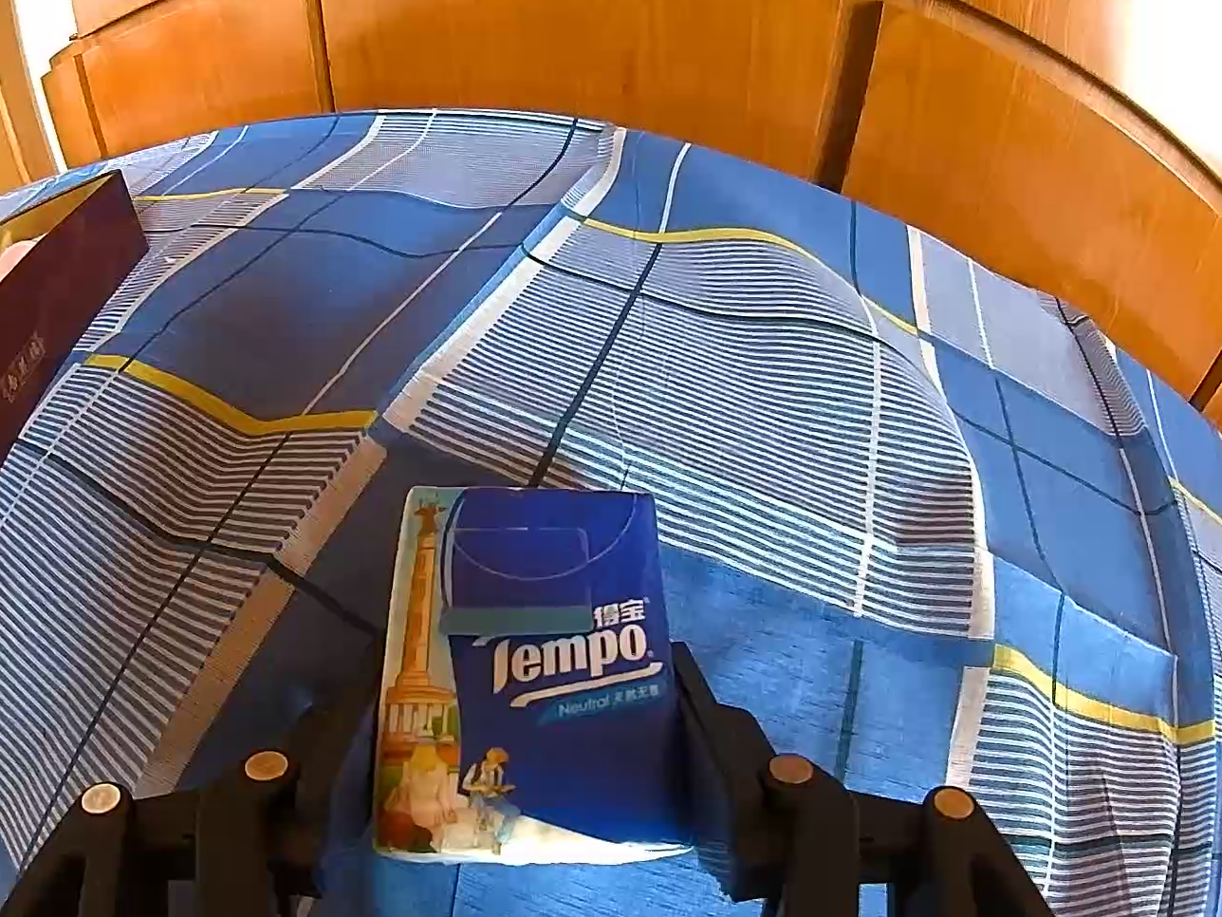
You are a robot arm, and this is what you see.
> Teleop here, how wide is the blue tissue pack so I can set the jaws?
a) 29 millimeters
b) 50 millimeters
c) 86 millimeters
b) 50 millimeters
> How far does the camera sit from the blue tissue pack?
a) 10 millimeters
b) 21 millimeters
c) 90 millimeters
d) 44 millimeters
c) 90 millimeters
